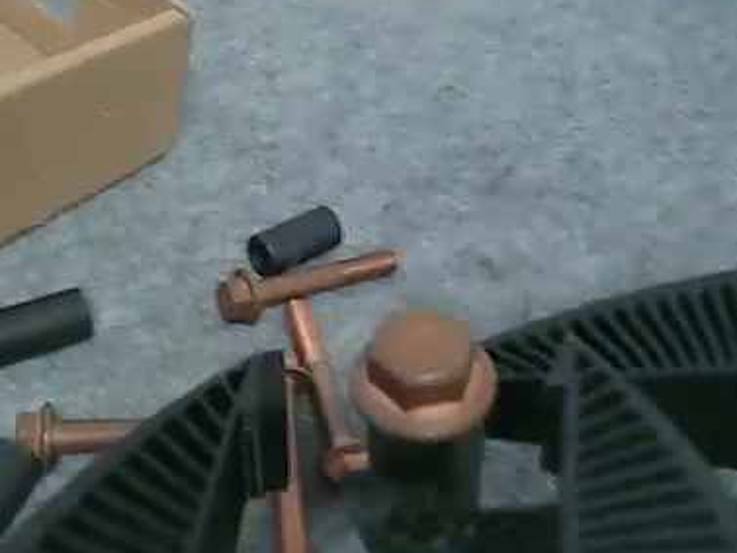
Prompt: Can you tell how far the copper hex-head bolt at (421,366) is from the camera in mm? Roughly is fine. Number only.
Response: 123

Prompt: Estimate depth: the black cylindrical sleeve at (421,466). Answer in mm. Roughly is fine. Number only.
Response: 130

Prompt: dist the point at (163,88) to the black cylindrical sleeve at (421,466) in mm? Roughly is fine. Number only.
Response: 240

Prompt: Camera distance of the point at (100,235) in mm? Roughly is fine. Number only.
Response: 326

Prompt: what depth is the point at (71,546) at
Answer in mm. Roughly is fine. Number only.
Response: 91

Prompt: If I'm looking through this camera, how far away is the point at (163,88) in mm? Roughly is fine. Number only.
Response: 331

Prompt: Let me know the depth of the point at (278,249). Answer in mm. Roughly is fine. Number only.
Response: 322

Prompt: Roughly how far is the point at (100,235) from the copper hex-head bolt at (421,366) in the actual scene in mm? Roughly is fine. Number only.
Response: 231

